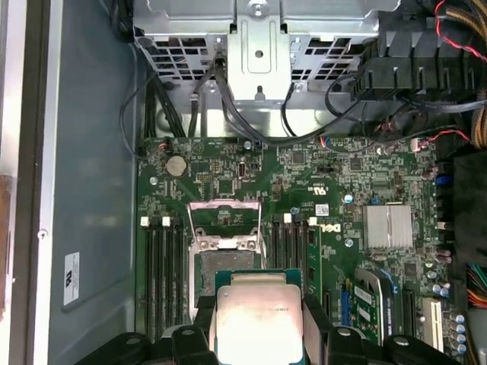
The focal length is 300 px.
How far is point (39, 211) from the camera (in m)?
0.152
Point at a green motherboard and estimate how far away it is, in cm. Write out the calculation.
Location: (315, 197)
Edges: (137, 239), (437, 241)
Apparent size = √((437 - 137)² + (241 - 239)²) = 300 px
Actual size ≈ 29.9 cm
Depth = focal length · actual size / apparent size = 300 · 29.9 / 300 = 29.9 cm
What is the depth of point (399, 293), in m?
0.293
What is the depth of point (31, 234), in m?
0.150
